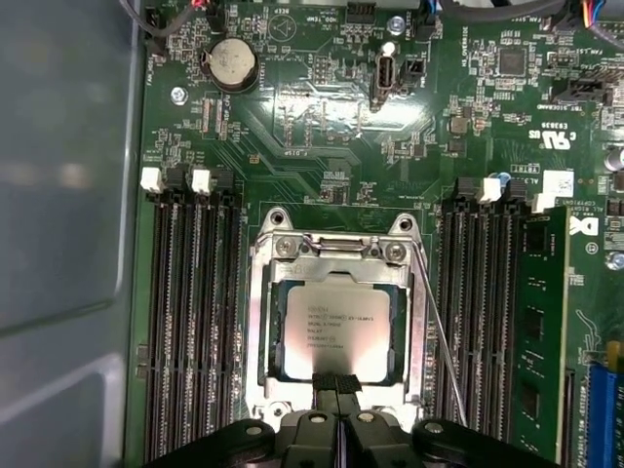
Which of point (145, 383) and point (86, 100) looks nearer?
point (86, 100)

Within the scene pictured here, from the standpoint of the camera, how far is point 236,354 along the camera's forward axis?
167 millimetres

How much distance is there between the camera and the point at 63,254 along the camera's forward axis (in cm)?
12.7

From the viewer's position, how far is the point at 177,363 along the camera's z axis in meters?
0.167

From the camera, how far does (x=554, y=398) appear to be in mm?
136

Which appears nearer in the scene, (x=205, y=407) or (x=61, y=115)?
(x=61, y=115)

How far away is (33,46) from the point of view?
110 mm

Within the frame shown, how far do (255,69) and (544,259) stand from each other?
0.140 meters

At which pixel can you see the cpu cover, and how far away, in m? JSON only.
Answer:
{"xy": [261, 322], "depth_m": 0.167}

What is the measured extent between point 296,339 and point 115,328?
2.99 inches

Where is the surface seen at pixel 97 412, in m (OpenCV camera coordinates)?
(-0.088, 0.072, 0.157)

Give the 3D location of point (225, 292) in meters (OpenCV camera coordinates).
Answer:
(-0.037, 0.023, 0.167)

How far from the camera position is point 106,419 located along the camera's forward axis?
0.163m

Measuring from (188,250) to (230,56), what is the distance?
0.085 m

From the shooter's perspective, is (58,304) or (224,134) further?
(224,134)

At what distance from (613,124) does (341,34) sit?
0.413ft

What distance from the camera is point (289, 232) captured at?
0.536 ft

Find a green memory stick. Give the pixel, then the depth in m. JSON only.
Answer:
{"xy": [542, 322], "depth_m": 0.145}

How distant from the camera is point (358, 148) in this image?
16.9 cm
